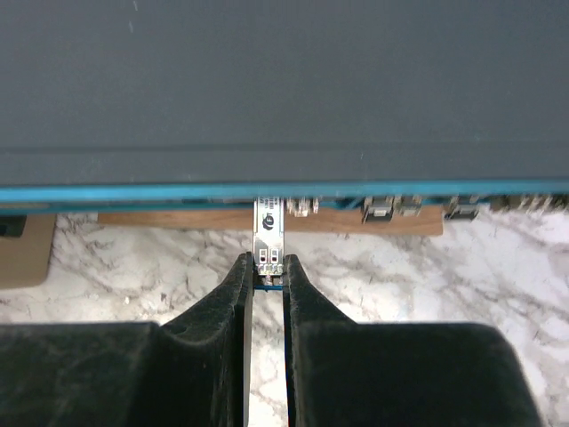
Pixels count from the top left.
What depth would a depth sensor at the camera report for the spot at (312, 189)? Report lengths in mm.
I'd estimate 144 mm.
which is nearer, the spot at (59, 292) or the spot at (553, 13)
The spot at (553, 13) is closest.
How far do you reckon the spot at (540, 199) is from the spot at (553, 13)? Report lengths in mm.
That's roughly 88 mm.
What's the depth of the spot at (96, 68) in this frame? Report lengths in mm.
Around 147 mm.
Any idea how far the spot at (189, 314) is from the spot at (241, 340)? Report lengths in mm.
14 mm or so.
